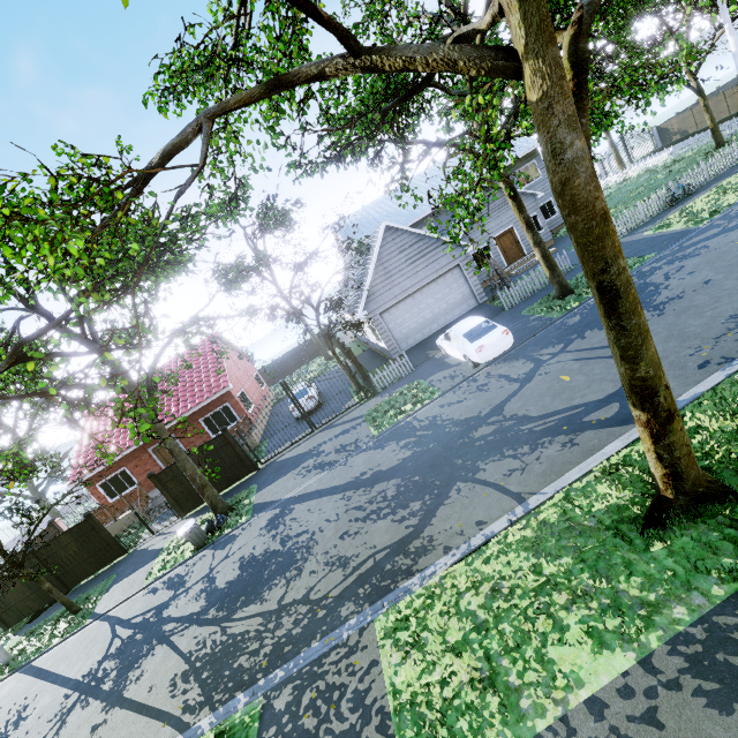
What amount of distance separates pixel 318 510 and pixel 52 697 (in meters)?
8.64

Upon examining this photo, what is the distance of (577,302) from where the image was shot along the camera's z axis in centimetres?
1422

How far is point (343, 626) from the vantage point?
22.6 ft

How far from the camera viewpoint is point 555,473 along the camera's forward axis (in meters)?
7.35

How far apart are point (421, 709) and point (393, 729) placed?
0.43 m

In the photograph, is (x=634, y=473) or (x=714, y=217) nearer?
(x=634, y=473)

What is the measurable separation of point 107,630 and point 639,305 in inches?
650

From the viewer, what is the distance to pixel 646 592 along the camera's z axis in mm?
4621

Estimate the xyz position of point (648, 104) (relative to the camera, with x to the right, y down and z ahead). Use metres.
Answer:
(5.45, -5.16, 7.19)

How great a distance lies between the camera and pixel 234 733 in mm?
6121

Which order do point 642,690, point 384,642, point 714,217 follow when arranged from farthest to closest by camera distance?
1. point 714,217
2. point 384,642
3. point 642,690

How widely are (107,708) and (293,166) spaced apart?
1395 cm

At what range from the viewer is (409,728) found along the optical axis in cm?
472

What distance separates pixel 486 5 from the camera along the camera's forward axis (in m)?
12.0

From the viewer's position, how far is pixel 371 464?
11953 mm

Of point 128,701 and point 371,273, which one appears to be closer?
point 128,701

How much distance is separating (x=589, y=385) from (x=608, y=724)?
278 inches

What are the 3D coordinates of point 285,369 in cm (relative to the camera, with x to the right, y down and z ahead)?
(-897, 6, 3959)

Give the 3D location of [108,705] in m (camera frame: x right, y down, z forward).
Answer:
(-6.01, 7.76, 8.52)

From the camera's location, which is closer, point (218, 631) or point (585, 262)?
point (585, 262)

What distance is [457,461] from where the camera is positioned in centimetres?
947

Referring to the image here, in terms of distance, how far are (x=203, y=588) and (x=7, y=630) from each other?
13839mm

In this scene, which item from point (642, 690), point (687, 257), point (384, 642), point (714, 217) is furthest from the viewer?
point (714, 217)
